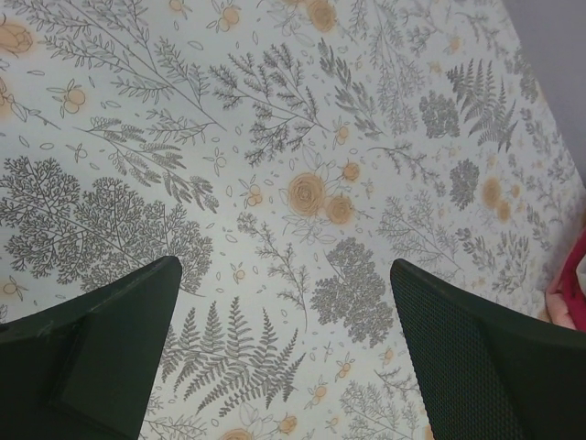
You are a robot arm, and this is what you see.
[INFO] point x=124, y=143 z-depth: 25 cm.
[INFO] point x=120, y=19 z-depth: 24 cm.
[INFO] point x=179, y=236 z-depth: 27 cm.
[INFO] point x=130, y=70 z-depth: 25 cm.
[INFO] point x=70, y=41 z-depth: 23 cm.
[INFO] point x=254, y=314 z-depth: 31 cm.
